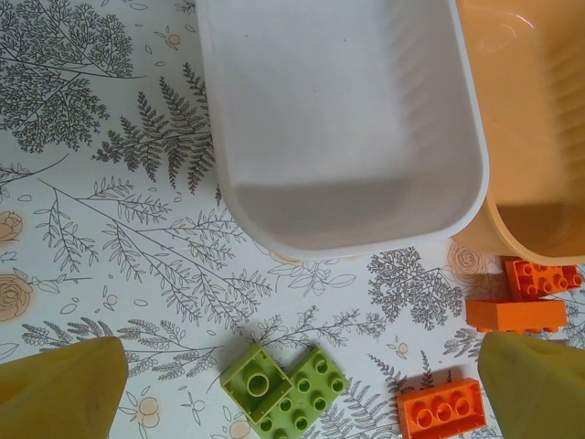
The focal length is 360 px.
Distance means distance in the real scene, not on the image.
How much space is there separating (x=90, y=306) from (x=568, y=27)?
45.2cm

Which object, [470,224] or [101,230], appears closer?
[101,230]

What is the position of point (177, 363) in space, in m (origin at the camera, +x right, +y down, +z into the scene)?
(-0.073, 0.089, 0.220)

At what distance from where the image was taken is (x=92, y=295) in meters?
0.213

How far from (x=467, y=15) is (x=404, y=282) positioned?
24.8cm

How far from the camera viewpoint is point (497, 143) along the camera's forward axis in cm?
30.9

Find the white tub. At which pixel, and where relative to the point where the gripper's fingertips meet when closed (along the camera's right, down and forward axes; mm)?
(347, 247), offset (26, -20, 95)

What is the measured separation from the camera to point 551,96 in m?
0.330

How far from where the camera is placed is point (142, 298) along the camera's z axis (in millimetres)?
220

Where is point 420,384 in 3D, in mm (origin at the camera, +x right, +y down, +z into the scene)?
(92, 121, 260)

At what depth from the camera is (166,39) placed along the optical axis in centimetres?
24.7

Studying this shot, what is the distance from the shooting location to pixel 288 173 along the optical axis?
253 millimetres

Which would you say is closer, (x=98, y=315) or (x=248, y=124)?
(x=98, y=315)

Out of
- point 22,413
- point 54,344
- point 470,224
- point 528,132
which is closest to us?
point 22,413

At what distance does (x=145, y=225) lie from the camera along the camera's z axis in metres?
0.226

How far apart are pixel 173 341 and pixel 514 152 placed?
1.035 feet

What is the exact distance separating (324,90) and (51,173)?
0.634 ft

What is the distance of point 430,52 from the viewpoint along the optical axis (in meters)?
0.258
